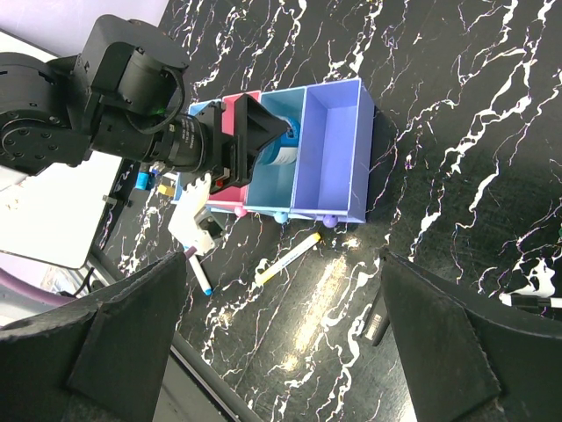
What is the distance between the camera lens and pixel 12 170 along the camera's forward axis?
27.4cm

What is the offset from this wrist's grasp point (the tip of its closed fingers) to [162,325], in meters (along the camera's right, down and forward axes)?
(-0.042, 0.020, -0.028)

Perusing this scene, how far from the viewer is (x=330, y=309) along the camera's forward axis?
1.519 ft

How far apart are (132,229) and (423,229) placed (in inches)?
22.52

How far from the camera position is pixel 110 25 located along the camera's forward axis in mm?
254

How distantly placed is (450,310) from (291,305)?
42.2cm

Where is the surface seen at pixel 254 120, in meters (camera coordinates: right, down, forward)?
(-0.033, -0.104, 0.379)

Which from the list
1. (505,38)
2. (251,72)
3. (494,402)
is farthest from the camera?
(251,72)

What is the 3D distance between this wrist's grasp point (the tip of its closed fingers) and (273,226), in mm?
381

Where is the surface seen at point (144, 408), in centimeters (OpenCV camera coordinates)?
(-4.4, 6.0, 10.6)

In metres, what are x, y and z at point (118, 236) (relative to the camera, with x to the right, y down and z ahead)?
(-0.359, 0.046, 0.739)

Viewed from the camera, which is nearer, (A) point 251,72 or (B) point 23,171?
(B) point 23,171

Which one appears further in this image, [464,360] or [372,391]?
[372,391]

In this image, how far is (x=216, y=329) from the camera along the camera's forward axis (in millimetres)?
560

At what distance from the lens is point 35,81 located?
0.260 metres

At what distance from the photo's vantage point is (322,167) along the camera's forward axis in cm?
48.8

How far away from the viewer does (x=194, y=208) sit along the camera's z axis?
0.350 meters

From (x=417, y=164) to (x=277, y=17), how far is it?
369 millimetres

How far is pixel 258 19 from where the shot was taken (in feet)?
2.012

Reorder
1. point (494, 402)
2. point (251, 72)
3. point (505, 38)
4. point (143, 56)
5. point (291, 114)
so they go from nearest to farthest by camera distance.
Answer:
point (494, 402), point (143, 56), point (505, 38), point (291, 114), point (251, 72)

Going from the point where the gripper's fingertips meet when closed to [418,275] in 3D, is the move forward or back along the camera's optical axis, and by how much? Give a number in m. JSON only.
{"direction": "back", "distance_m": 0.039}

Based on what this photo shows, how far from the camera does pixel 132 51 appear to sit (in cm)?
25.7

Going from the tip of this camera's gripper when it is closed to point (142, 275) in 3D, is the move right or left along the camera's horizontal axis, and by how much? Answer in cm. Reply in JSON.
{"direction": "left", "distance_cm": 4.5}

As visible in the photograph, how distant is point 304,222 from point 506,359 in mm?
439

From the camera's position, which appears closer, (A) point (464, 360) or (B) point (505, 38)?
(A) point (464, 360)

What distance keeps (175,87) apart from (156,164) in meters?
0.083

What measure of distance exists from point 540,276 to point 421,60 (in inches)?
11.62
